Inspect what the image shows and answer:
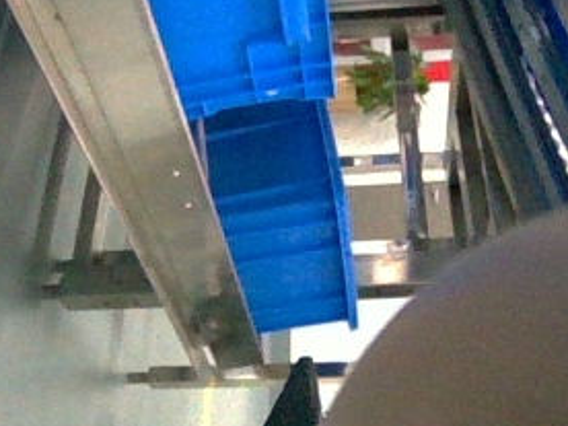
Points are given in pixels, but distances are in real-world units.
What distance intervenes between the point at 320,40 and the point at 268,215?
30.9 centimetres

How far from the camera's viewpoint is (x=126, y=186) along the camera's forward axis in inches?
34.85

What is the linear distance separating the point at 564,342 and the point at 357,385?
2.2 cm

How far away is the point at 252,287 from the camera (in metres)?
1.157

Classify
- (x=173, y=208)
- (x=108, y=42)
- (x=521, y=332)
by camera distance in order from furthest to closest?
(x=173, y=208) → (x=108, y=42) → (x=521, y=332)

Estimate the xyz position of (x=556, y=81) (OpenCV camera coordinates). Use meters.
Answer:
(0.419, -0.203, 1.256)

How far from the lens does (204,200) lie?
0.913 m

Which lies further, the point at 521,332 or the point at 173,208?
the point at 173,208

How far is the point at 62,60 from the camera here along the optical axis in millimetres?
716

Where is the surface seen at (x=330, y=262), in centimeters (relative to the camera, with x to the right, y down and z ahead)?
(6.3, 6.6, 111.7)

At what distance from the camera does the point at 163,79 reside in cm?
73.5

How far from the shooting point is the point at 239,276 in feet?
3.663

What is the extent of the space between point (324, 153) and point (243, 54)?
9.67 inches

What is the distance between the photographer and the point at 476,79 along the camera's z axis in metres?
1.591

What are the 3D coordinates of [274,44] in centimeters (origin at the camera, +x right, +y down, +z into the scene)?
(-0.8, -15.6, 76.3)

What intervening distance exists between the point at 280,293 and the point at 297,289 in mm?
24

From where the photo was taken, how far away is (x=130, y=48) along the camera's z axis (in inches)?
27.82

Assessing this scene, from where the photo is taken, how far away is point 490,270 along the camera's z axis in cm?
7.4

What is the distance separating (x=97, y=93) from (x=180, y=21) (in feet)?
0.328

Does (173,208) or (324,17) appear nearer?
(324,17)

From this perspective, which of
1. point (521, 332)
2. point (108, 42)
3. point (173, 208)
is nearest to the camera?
point (521, 332)
